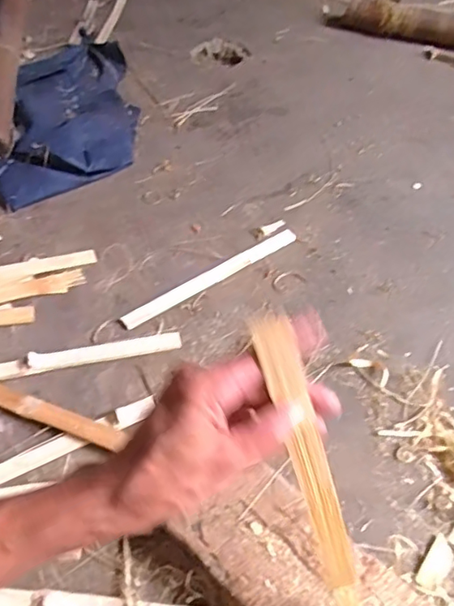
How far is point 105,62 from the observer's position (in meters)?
1.193

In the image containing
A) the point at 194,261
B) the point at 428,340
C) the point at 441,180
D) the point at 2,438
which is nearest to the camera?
the point at 2,438

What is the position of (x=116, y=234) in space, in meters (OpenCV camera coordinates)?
(-0.173, -0.107, 0.871)

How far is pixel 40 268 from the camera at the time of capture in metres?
0.837

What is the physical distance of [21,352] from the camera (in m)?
0.758

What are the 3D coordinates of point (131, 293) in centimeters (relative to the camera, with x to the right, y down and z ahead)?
(-13.9, -1.5, 81.5)

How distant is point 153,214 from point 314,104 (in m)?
0.421

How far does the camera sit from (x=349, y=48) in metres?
1.218

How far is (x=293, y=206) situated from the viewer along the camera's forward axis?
94.0cm

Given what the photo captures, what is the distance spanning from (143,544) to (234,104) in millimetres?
823

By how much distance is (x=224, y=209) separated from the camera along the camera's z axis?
92.7 centimetres

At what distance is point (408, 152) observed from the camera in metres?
1.019

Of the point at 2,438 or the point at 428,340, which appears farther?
the point at 428,340

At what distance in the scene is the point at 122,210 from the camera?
904mm

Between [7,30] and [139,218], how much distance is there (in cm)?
63.0

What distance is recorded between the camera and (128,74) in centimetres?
116.6

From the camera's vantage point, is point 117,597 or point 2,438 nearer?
point 117,597

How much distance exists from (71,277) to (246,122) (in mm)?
476

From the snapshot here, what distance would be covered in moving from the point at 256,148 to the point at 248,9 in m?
0.518

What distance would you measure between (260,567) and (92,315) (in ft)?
1.338

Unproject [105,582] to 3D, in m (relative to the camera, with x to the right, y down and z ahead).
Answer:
(-0.125, 0.290, 0.591)

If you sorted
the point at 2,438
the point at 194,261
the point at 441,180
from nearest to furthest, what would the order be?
the point at 2,438 < the point at 194,261 < the point at 441,180

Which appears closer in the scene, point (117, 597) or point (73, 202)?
point (117, 597)
